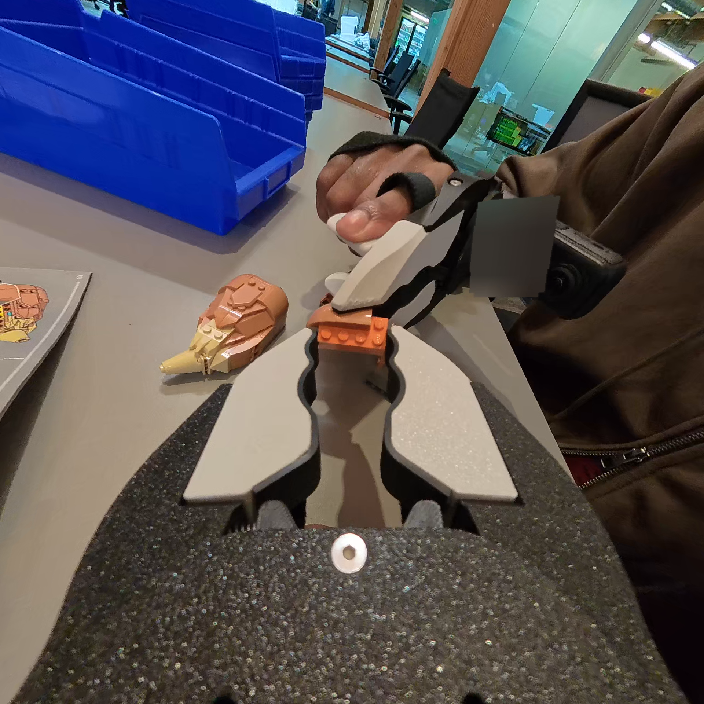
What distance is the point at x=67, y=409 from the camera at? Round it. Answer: 16cm.
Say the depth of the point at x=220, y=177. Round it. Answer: 25cm.
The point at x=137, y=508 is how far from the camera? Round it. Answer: 6cm.
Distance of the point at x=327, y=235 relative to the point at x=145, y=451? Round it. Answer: 30cm.
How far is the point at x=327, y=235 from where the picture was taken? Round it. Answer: 36cm.
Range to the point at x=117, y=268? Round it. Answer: 23cm.
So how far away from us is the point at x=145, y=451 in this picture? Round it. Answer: 15cm.
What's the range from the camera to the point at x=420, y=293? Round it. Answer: 18cm.
